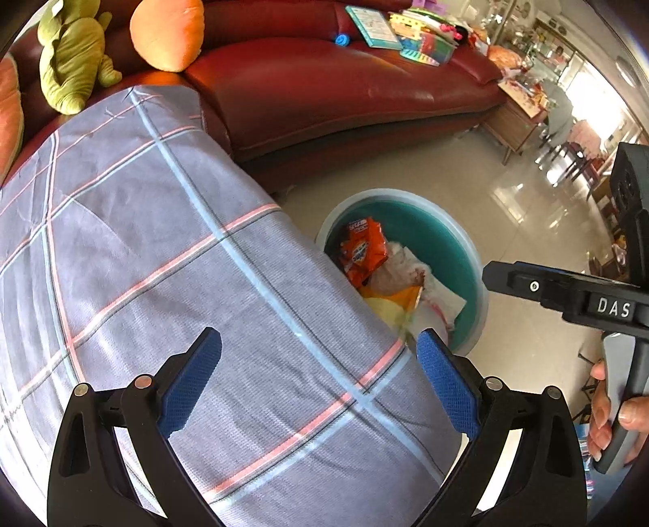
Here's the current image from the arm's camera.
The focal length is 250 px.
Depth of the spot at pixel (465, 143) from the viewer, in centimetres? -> The spot at pixel (465, 143) sits about 126.9 cm away.
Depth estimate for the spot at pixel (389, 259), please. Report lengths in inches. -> I'd say 12.0 in.
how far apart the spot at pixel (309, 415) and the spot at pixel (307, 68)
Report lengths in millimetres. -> They're about 676 mm apart.
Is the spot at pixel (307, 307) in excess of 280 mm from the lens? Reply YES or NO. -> NO.
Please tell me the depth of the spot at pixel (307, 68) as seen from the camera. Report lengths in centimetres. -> 48.1 cm, roughly.
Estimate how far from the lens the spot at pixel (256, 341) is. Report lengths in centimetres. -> About 14.8 cm from the camera.
